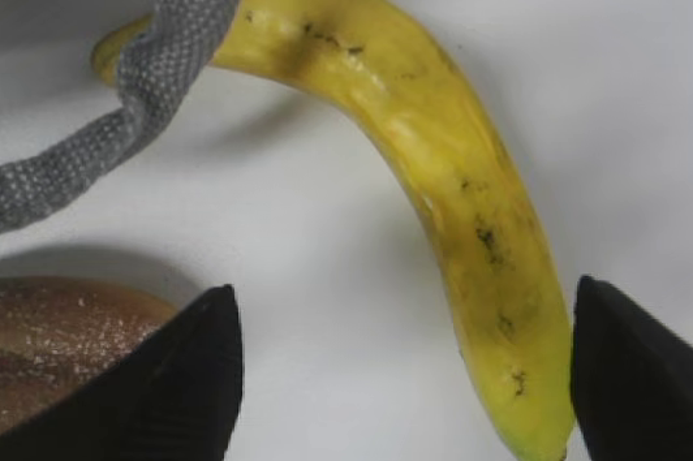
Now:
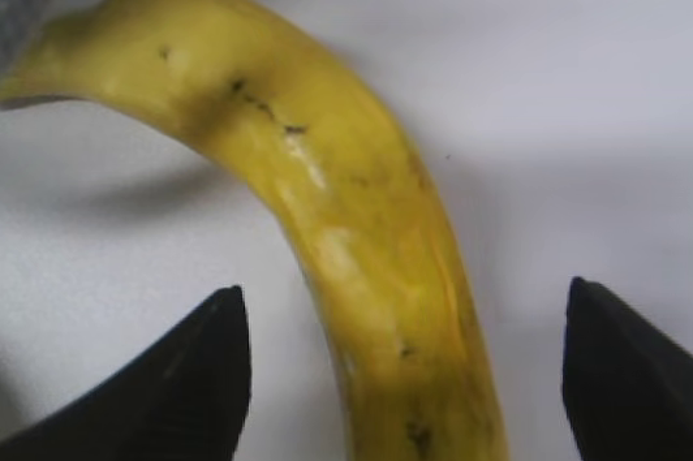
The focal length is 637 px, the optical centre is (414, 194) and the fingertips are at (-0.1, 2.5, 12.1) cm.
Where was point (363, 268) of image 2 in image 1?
[424, 136]
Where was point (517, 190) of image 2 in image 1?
[518, 57]
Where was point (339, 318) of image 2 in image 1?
[414, 172]
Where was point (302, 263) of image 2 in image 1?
[379, 145]
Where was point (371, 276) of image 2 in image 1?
[430, 140]
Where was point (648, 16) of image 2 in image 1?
out of view
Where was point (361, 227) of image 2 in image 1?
[416, 108]
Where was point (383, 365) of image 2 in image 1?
[451, 197]
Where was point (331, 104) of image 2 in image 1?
[375, 25]
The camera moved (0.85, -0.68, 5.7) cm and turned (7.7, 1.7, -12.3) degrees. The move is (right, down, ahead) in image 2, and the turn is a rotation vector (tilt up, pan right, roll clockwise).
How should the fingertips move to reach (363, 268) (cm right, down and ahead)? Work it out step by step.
Same point in image 1: (424, 136)
Lens distortion: small
Without the rotation = (424, 136) rotated by (-7.7, -1.7, 12.3) degrees = (408, 223)
Shift in x = 408 - 363 = 45 px
Pixels from centre = 408 - 414 = -6 px
Depth = (focal length * move right - pixels from centre * move ahead) / shift = (637 * 0.85 - (-6) * 5.7) / 45 = (541.45 - (-34.2)) / 45 = 575.65 / 45 = 12.8 cm
Right of the camera = (x - centre x) * depth / focal length = (363 - 414) * 12.8 / 637 = -1.0 cm
Down from the camera = (y - centre y) * depth / focal length = (268 - 194) * 12.8 / 637 = 1.5 cm
Offset = (right, down, depth) - fingertips = (-1.0, 1.5, 12.8) - (-0.1, 2.5, 12.1) = (-0.9, -1.0, 0.7) cm
Would closing now pinch that exact spot? maybe
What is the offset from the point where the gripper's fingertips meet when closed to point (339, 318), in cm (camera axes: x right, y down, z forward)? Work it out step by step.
Same point in image 1: (414, 172)
Lens distortion: small
Without the rotation = (414, 172) rotated by (-7.7, -1.7, 12.3) degrees = (391, 256)
Shift in y = 256 - 318 = -62 px
Pixels from centre = 256 - 194 = 62 px
Depth = (focal length * move down - pixels from centre * move ahead) / shift = (637 * (-0.68) - 62 * 5.7) / (-62) = (-433.16 - 353.4) / (-62) = -786.56 / (-62) = 12.7 cm
Right of the camera = (x - centre x) * depth / focal length = (339 - 414) * 12.7 / 637 = -1.5 cm
Down from the camera = (y - centre y) * depth / focal length = (318 - 194) * 12.7 / 637 = 2.5 cm
Offset = (right, down, depth) - fingertips = (-1.5, 2.5, 12.7) - (-0.1, 2.5, 12.1) = (-1.4, 0.0, 0.6) cm
Would closing now pinch that exact spot? maybe
